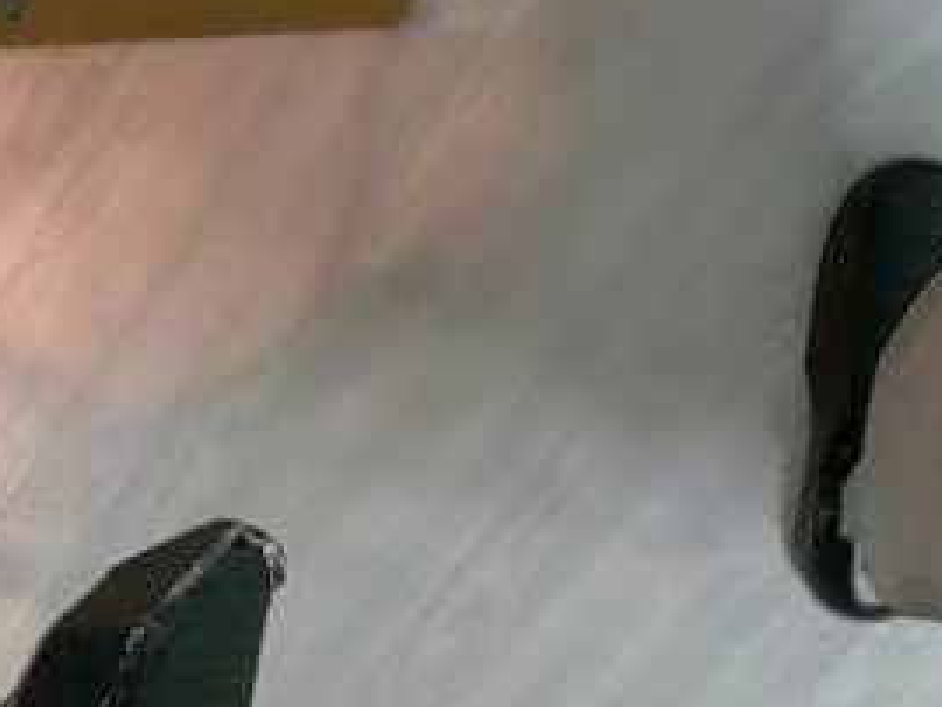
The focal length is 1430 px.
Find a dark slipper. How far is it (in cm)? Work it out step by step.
Pixel: (901, 222)
Opposite edges: (811, 586), (923, 164)
Span in pixels = sqrt((923 - 811)^2 + (586 - 164)^2) = 437 px
Actual span ≈ 18.9 cm
Distance from the camera = focal length * actual span / span in pixels = 1430 * 18.9 / 437 = 61.8 cm
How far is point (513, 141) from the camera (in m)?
0.613
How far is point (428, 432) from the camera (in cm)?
64.9
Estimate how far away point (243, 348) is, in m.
0.653
